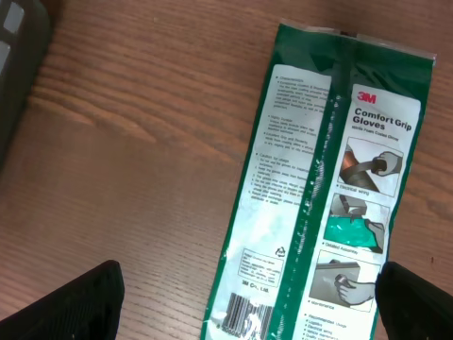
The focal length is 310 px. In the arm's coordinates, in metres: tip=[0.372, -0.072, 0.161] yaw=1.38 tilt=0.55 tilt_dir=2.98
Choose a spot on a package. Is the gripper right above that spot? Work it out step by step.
Package: at (345, 93)
Spot straight below the gripper: (249, 230)
Gap right in the picture ≈ 0.080 m
Gap up in the picture ≈ 0.114 m
Picture right, in the arm's axes = (cos(yaw), sin(yaw)) = (cos(1.38), sin(1.38)) = (0.190, 0.982)
Picture up, in the arm's axes = (-sin(yaw), cos(yaw)) = (-0.982, 0.190)
Move = gap right × picture right + gap up × picture up = 0.080 × (0.190, 0.982) + 0.114 × (-0.982, 0.190) = (-0.097, 0.100) m
Goal = tip + move = (0.372, -0.072) + (-0.097, 0.100) = (0.275, 0.028) m
Length of the move = √((-0.097)² + 0.100²) = 0.139 m
Lined up (within 0.02 m)? 0.139 ≥ 0.02, so no
